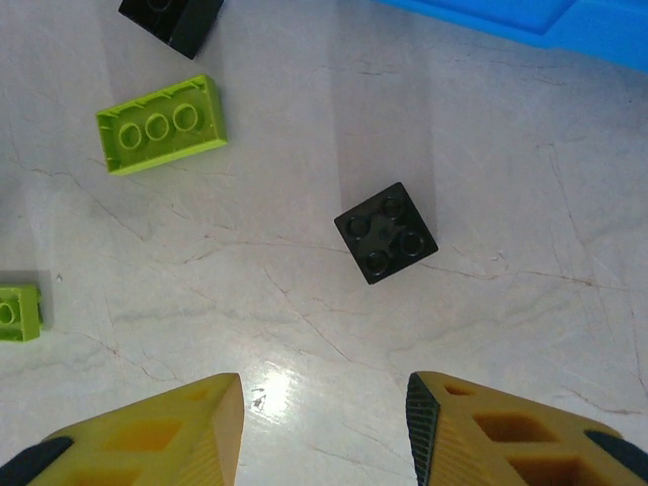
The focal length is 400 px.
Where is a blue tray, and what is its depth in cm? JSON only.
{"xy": [609, 29], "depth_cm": 11.6}
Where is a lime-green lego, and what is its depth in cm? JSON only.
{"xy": [172, 124], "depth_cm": 19.1}
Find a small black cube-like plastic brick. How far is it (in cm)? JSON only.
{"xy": [386, 233], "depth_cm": 15.8}
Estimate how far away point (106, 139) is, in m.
0.20
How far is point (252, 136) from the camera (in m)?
0.19
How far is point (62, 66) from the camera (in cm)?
21.7
